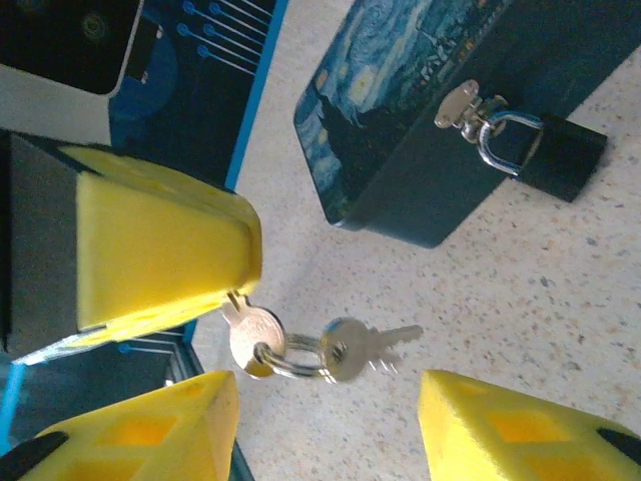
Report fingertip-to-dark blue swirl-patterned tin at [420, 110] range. 12.8 cm
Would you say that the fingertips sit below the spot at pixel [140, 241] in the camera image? yep
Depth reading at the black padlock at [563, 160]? 16.9 cm
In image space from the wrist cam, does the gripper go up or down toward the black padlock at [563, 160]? up
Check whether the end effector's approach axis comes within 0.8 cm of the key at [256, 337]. nope
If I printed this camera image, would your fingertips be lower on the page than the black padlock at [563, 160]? yep
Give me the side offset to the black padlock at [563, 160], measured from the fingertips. right by 10.3 cm
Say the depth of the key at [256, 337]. 10.1 cm
